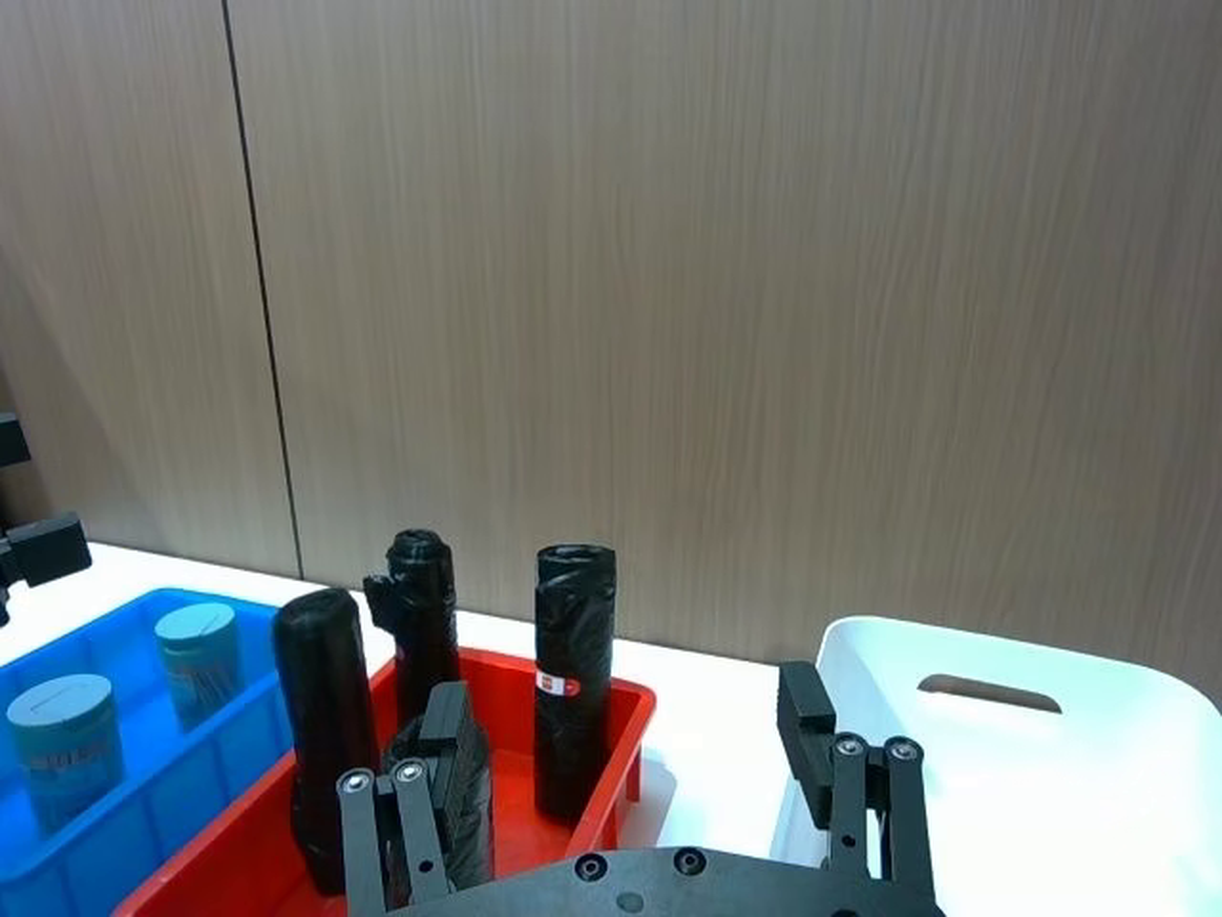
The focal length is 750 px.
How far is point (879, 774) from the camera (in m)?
0.135
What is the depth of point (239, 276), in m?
0.668
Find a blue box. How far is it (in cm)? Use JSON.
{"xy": [79, 870], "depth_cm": 35.5}
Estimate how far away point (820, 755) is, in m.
0.140
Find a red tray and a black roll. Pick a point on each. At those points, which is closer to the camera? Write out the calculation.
Red tray: at (239, 868), depth ~ 36.6 cm
Black roll: at (575, 593), depth ~ 41.6 cm
Comparison: 36.6 < 41.6
Answer: red tray
